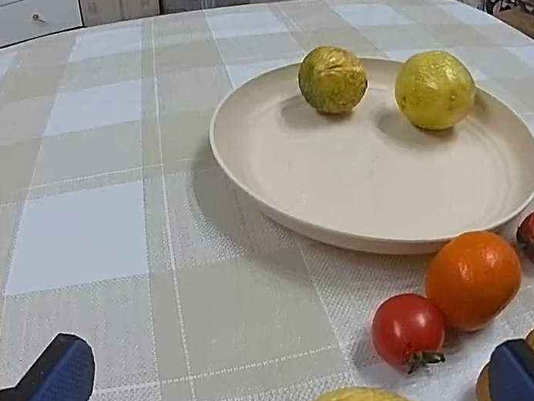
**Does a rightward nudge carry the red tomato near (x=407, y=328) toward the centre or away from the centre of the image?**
away from the centre

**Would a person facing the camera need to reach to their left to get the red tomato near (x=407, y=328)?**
yes

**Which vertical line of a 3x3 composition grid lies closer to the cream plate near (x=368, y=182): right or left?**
right

